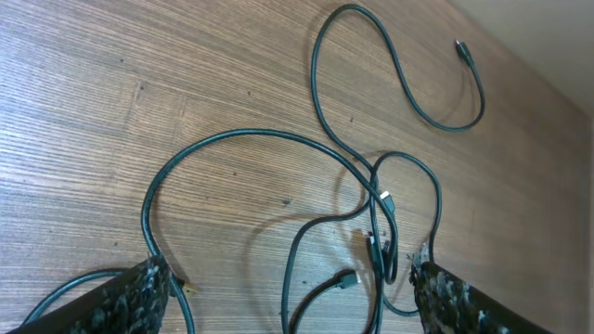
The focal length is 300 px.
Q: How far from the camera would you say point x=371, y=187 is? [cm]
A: 35.1 cm
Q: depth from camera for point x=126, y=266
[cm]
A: 22.9 cm
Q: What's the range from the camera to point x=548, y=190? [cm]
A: 59.7 cm
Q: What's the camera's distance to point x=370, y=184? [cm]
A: 35.4 cm
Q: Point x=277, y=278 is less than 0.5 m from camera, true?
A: yes
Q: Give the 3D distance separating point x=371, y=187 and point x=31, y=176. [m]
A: 0.307 m
